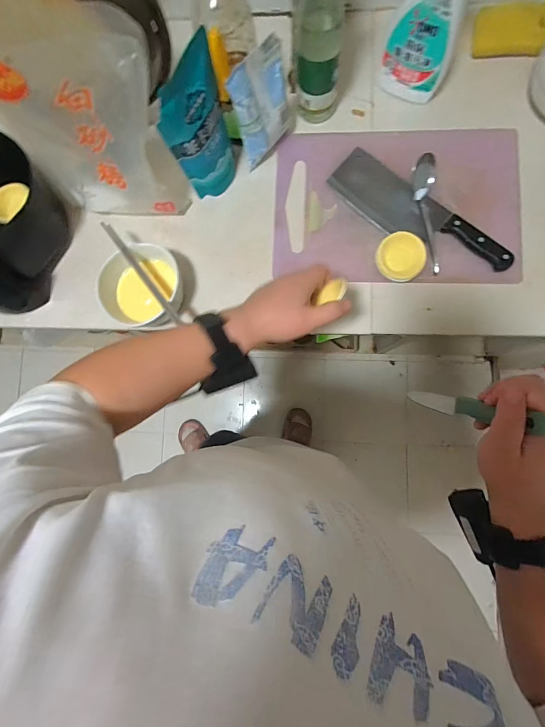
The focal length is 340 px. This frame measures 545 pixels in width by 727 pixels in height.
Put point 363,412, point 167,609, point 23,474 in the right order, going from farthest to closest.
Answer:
point 363,412 → point 23,474 → point 167,609

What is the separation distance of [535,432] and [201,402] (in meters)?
1.16

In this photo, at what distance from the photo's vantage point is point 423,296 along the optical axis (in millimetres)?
516

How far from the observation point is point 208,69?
1.334 ft

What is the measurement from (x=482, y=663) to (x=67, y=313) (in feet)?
2.13

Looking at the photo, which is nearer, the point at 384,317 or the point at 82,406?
the point at 82,406

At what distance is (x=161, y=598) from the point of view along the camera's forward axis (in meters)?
0.16

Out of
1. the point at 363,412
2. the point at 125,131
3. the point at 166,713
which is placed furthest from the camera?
the point at 363,412

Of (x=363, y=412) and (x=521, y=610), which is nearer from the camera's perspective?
(x=521, y=610)

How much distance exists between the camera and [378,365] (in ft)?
4.15

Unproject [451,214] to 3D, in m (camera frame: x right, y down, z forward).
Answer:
(0.266, -0.221, 0.506)

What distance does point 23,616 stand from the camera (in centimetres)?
13.5

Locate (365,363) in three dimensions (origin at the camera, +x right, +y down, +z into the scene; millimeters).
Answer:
(340, -1, 1248)

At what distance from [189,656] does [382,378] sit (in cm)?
120.8

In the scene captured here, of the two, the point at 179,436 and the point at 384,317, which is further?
the point at 179,436

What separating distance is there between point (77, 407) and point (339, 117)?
0.59 metres

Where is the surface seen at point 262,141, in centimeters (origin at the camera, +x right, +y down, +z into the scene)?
(-1.6, -33.4, 51.3)

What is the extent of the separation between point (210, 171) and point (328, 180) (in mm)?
183

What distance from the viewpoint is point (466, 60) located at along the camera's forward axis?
544 millimetres

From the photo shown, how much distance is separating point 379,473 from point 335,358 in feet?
1.49

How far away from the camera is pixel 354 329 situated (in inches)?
20.95

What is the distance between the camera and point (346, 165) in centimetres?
53.6

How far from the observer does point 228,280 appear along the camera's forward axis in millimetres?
539
